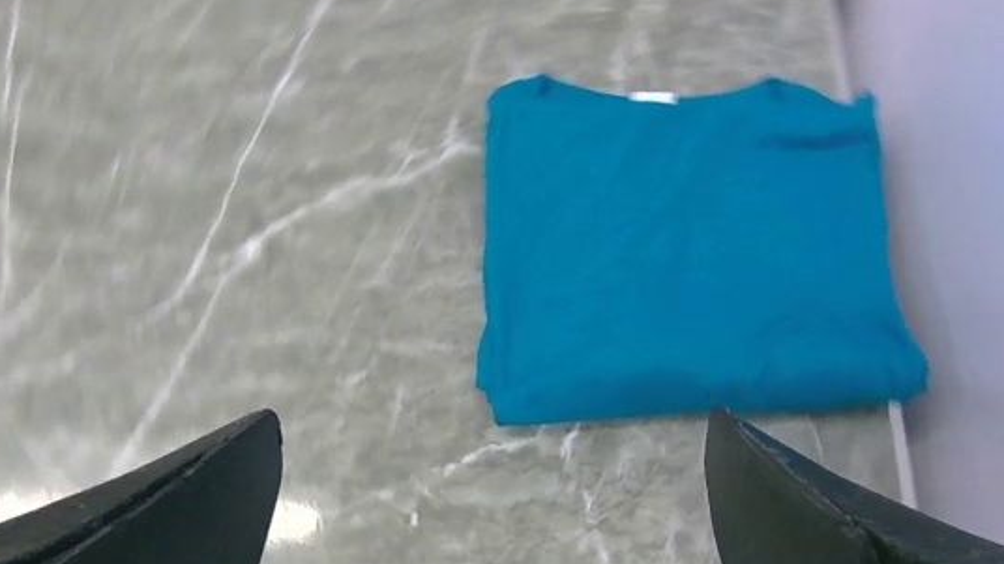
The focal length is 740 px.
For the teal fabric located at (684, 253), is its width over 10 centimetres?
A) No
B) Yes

B) Yes

